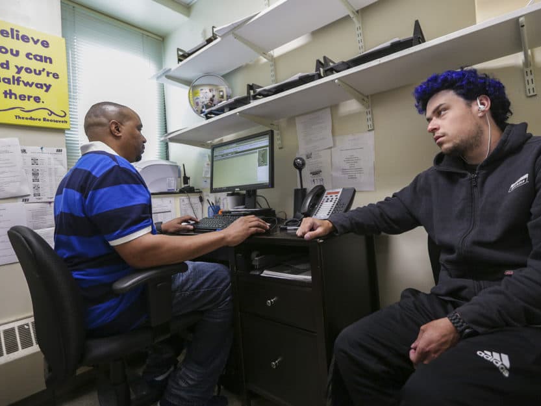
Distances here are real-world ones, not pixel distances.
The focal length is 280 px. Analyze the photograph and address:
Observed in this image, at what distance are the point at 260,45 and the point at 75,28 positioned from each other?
1.55 m

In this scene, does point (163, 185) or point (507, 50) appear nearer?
point (507, 50)

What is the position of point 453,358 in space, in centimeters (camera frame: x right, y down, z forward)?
(46, 39, 71)

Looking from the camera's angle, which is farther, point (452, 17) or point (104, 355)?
point (452, 17)

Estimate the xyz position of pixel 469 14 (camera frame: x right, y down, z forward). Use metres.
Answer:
(0.84, -0.80, 1.20)

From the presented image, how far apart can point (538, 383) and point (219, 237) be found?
988mm

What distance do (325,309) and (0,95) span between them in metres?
2.04

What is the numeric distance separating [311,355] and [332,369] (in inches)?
4.4

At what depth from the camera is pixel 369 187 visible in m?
1.48

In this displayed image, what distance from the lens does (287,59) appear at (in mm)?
1791

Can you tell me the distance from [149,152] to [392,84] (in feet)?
6.65

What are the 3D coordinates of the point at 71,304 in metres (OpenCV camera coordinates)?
(-0.58, 0.30, 0.81)

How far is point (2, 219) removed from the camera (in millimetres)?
1524

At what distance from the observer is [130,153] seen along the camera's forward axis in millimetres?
1314

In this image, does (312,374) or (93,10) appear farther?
(93,10)

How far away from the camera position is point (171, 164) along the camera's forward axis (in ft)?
7.26

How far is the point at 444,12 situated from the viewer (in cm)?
126

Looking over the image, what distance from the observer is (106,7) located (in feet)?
7.31

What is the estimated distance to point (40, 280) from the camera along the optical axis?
802mm

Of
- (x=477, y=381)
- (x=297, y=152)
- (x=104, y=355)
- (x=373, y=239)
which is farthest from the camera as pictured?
(x=297, y=152)

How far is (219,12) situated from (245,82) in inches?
25.3

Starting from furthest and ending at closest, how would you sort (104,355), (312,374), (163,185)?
(163,185) → (312,374) → (104,355)

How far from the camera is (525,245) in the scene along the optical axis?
0.82 m
